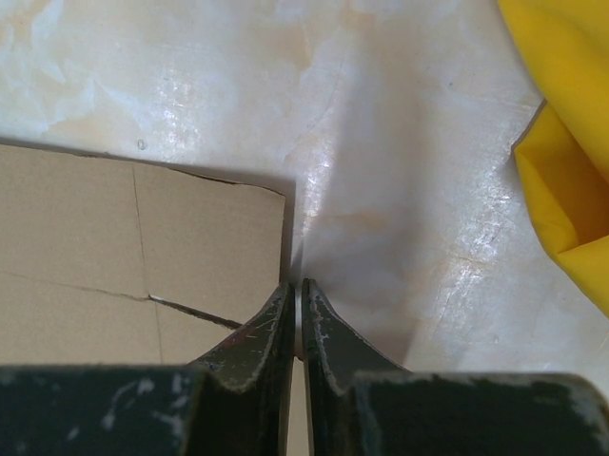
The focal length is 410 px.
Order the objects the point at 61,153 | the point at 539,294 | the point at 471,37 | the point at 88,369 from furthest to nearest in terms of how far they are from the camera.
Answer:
the point at 61,153 → the point at 539,294 → the point at 471,37 → the point at 88,369

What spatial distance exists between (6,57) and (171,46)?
65 millimetres

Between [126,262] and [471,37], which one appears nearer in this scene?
[471,37]

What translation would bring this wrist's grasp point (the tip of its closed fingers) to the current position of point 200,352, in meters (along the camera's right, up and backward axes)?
(-0.042, -0.032, -0.027)

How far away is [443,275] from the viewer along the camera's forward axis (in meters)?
0.136

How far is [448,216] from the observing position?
12.7cm

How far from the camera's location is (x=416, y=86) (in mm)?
115

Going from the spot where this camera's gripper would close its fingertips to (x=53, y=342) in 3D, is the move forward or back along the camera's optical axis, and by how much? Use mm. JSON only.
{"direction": "forward", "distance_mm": 47}

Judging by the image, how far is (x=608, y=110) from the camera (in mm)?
92

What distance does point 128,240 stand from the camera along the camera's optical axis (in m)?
0.161

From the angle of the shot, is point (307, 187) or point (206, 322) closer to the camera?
point (307, 187)

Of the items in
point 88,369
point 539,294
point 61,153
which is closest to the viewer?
point 88,369

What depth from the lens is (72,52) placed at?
0.137 meters

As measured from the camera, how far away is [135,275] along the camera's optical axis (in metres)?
0.168

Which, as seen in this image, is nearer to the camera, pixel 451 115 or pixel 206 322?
pixel 451 115

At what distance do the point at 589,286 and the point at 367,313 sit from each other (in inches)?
2.87

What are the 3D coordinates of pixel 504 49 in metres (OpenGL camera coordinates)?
(0.052, 0.047, -0.106)

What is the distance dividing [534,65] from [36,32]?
0.152 m

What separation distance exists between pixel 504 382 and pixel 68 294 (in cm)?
19.2

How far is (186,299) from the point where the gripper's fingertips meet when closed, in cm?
4.9

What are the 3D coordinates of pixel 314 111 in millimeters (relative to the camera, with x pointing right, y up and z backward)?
(3, 35, -125)

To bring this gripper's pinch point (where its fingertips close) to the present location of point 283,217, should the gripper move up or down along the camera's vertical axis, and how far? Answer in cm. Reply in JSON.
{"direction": "up", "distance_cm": 2.5}

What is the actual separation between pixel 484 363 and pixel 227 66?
0.133 metres

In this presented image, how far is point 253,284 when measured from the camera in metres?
0.156

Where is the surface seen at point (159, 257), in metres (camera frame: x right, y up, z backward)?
(-0.057, -0.012, -0.161)

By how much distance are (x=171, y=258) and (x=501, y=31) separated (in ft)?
0.433

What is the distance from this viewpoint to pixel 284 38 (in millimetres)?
119
